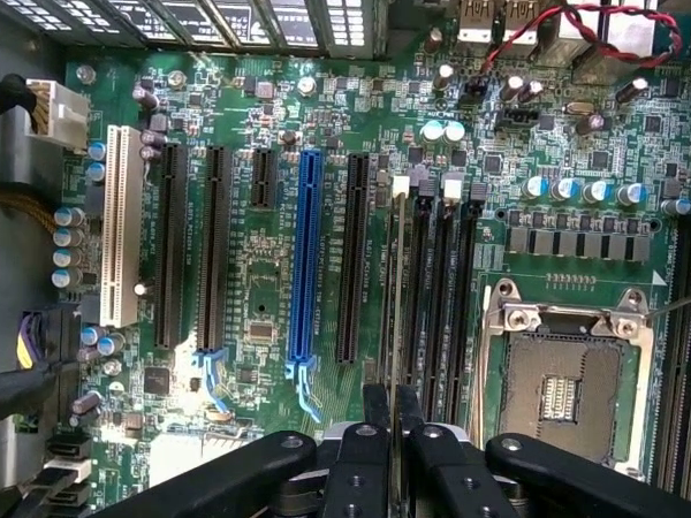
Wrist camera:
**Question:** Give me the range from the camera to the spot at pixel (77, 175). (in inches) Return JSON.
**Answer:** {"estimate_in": 8.0}

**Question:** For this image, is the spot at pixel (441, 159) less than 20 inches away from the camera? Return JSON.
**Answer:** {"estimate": true}

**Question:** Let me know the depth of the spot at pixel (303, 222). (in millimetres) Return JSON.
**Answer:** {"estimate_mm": 193}

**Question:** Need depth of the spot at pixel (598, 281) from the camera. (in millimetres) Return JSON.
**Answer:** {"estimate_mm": 194}

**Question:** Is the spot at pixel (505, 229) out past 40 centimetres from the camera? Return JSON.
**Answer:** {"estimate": false}

